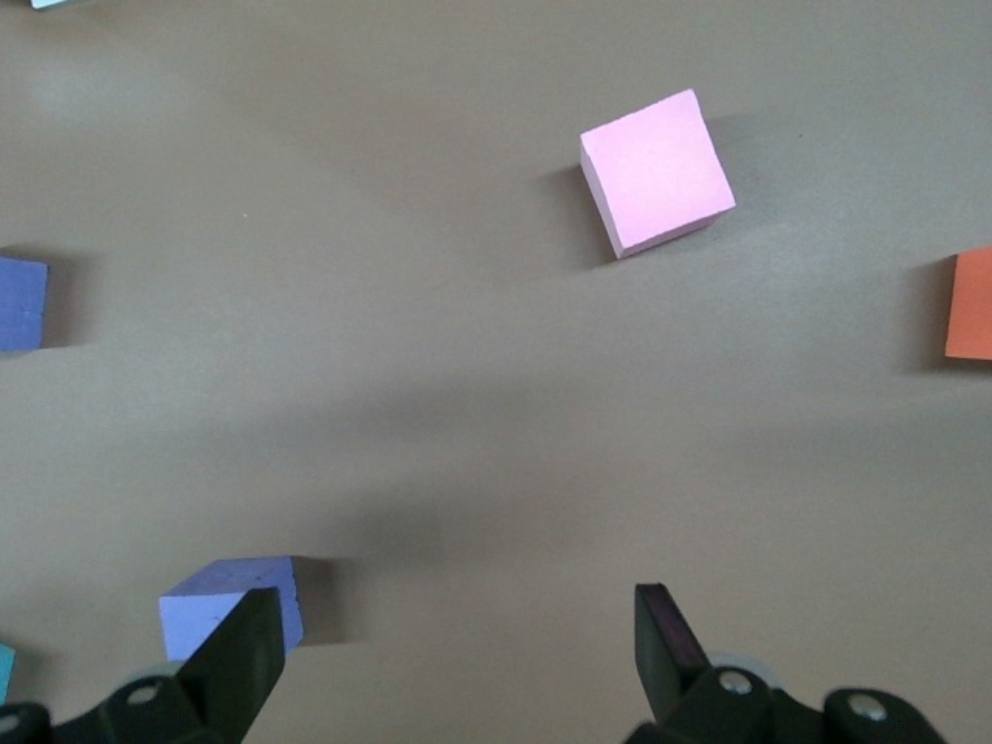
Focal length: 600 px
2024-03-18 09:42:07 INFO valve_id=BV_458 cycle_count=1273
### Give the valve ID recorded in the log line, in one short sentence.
The valve ID is BV_458.

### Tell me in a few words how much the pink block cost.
Can't tell from the photo.

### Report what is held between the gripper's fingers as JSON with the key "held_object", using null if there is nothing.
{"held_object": null}

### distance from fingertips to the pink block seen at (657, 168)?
It's 23.2 cm.

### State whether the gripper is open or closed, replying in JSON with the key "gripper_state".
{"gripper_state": "open"}

